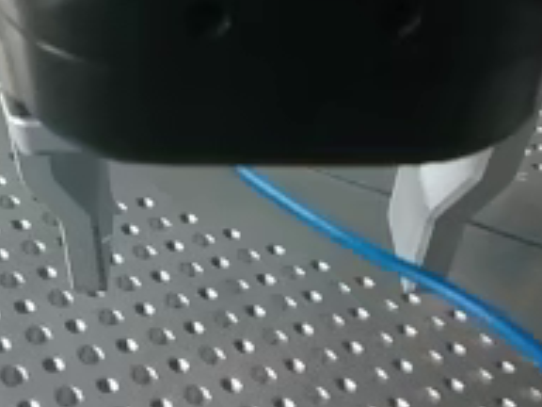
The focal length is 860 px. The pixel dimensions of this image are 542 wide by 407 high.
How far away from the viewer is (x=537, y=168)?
478 mm

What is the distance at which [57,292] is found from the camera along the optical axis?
31.6 centimetres

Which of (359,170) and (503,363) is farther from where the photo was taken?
(359,170)

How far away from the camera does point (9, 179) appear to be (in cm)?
35.6

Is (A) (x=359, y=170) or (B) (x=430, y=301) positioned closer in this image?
(B) (x=430, y=301)

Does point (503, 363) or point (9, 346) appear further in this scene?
point (503, 363)

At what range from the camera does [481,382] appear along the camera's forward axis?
33.9cm

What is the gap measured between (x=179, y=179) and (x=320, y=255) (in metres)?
0.073

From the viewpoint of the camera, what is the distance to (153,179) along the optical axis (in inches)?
15.03

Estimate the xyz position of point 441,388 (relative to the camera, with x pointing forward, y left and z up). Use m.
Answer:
(0.331, -0.065, -0.070)

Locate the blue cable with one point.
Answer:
(503,323)

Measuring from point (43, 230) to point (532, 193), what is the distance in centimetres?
25.4

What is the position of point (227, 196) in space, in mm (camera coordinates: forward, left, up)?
(386, 20, 3)

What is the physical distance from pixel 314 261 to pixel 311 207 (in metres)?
0.034

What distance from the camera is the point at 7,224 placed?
33.4 cm

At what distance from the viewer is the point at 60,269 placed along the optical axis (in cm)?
32.4

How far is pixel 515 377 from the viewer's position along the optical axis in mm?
347
